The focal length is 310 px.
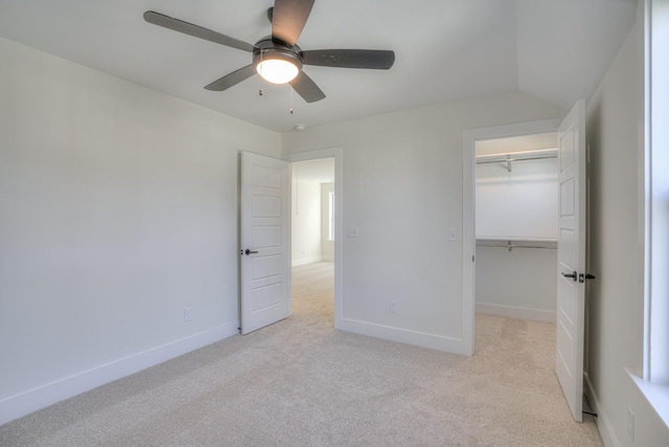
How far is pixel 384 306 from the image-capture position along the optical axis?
11.1 feet

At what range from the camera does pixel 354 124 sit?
3500 millimetres

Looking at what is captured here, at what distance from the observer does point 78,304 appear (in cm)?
228

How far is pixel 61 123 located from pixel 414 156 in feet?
9.66

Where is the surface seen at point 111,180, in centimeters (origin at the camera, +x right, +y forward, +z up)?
(-178, 246, 34)

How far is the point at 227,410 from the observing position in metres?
2.07

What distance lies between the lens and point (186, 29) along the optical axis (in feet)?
4.65

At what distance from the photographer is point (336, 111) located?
323cm

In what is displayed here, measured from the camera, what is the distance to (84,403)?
2.15 m

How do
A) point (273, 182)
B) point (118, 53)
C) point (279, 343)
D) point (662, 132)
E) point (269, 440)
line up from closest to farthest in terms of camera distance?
point (662, 132), point (269, 440), point (118, 53), point (279, 343), point (273, 182)

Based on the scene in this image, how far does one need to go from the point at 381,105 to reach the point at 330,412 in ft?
8.80

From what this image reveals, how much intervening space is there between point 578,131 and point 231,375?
3.08 metres

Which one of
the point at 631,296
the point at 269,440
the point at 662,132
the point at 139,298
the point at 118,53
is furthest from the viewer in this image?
the point at 139,298

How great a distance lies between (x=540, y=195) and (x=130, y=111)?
15.4 feet

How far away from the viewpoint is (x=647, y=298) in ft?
4.03

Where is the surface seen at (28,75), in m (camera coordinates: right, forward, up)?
(-2.04, 2.05, 0.98)

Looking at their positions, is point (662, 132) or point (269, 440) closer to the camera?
point (662, 132)

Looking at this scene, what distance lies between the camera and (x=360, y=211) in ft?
11.5

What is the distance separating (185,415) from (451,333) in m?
2.34

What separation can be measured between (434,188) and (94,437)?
3149 mm

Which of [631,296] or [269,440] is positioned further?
[269,440]

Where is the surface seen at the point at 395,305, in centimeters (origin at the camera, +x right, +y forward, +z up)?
(66, 331, -88)

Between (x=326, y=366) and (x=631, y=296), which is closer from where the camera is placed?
(x=631, y=296)
